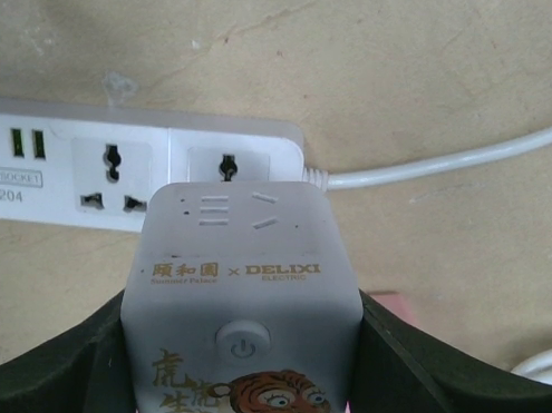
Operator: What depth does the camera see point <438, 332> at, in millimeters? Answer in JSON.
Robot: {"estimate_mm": 263}
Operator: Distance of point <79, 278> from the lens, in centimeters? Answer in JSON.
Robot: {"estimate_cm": 25.7}
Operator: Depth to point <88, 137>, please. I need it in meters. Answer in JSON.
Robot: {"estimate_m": 0.197}
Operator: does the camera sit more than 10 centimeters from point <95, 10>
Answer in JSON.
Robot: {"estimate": true}
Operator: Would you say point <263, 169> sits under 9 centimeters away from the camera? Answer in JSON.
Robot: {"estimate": false}
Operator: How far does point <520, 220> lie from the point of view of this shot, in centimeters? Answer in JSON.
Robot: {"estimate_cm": 23.8}
